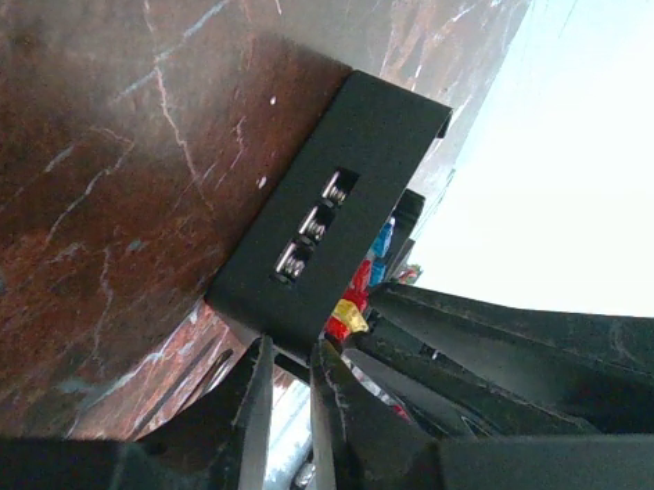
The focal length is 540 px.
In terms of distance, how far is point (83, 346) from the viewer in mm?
101

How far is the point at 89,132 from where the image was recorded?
0.251ft

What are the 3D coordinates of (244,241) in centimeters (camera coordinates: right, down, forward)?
(-2.3, -0.1, 15.1)

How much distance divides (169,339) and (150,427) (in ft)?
0.111

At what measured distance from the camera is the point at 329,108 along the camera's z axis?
16.6 centimetres

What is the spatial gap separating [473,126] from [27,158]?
27.75 inches

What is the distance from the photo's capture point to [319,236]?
0.153 m

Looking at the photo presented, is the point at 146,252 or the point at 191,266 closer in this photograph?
the point at 146,252

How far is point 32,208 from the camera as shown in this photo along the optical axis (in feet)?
0.239

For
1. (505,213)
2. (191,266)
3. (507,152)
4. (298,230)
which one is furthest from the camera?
(505,213)

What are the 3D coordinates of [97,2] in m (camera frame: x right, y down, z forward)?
(-0.029, -0.030, 0.068)

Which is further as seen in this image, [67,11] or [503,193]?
[503,193]

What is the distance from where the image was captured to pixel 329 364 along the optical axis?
11.8 centimetres

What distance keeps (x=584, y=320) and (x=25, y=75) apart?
0.134 meters

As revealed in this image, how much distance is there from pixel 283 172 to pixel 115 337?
69 mm

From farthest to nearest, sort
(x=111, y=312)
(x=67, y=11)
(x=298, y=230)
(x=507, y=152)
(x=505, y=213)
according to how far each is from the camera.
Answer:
1. (x=505, y=213)
2. (x=507, y=152)
3. (x=298, y=230)
4. (x=111, y=312)
5. (x=67, y=11)

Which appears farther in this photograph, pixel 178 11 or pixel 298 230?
pixel 298 230

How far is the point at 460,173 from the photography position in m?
0.761

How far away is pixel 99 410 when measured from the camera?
11.9 cm

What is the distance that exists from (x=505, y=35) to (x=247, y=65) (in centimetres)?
46.9

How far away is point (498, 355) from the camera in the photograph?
0.504 feet

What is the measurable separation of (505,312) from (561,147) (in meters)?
0.617

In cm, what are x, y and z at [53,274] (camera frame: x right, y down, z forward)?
(-4.3, 0.5, 8.3)
